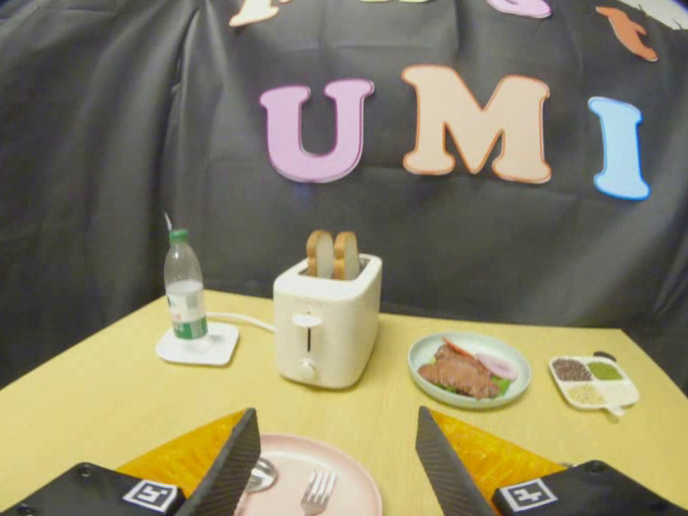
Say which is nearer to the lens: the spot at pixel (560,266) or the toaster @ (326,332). the toaster @ (326,332)
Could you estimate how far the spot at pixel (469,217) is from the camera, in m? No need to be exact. about 0.69 m
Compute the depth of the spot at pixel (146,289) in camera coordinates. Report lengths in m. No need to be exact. about 0.87 m
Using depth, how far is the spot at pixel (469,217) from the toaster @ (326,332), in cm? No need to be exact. about 46 cm
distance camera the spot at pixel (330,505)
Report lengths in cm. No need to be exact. about 23 cm
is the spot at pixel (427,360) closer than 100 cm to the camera yes
